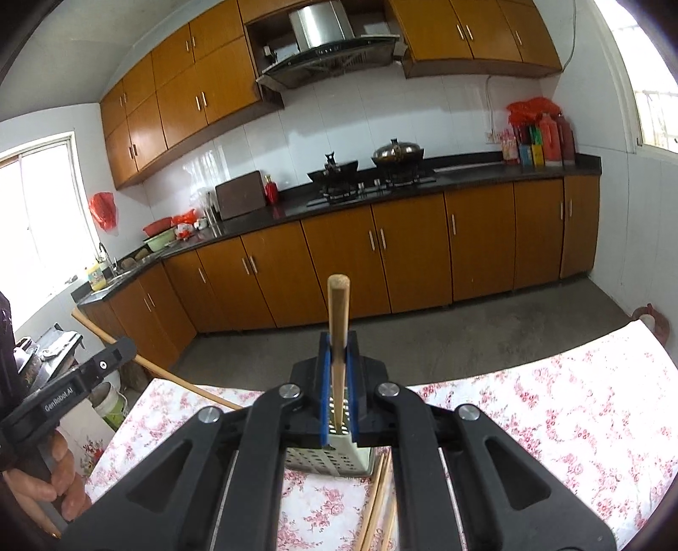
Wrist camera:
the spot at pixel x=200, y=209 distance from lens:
189 cm
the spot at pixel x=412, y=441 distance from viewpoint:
6 cm
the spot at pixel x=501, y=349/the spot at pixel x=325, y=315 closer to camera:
the spot at pixel x=501, y=349
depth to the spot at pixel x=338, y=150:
164 cm
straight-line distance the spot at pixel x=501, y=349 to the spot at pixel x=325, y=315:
104 cm
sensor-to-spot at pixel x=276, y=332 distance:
174 cm
